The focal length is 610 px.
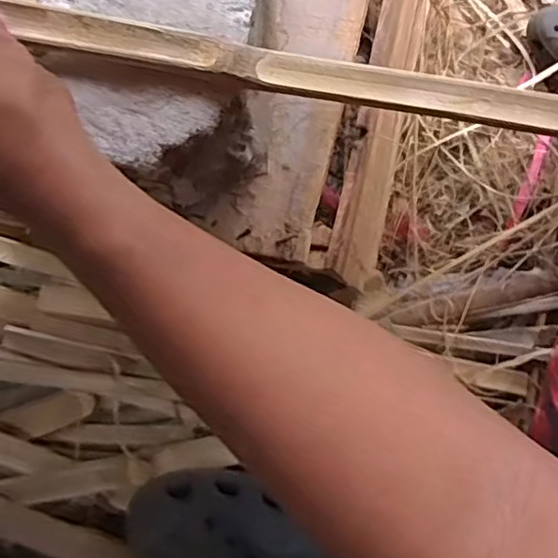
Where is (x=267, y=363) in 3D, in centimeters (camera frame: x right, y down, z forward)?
(-0.1, 3.0, 26.3)

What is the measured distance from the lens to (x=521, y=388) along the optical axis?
670 mm

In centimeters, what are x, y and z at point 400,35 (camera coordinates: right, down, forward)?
(15.9, -32.2, 75.2)

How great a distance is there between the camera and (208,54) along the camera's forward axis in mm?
342

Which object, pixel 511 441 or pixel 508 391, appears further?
pixel 508 391

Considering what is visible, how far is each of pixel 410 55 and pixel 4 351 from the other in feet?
1.818

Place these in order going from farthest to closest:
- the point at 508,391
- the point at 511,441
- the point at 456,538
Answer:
1. the point at 508,391
2. the point at 511,441
3. the point at 456,538

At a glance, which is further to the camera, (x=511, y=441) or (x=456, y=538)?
(x=511, y=441)

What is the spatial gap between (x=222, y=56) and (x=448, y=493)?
0.245 m

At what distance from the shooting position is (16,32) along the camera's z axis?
35.8 cm

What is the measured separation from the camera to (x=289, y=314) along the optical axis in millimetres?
273

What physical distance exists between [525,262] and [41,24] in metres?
0.548

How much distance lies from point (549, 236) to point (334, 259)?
372mm

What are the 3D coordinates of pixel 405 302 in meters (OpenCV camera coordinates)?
(0.146, 0.024, 0.692)

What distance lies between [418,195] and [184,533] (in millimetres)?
406

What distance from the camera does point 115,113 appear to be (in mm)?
361

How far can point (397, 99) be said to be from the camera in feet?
1.067

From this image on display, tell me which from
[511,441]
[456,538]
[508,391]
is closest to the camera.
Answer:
[456,538]

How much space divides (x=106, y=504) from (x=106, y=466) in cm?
5.6

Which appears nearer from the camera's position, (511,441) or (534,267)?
(511,441)

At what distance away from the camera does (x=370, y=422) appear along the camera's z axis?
9.76 inches

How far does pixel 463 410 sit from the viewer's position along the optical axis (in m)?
0.258

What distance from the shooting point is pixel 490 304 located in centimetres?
67.4
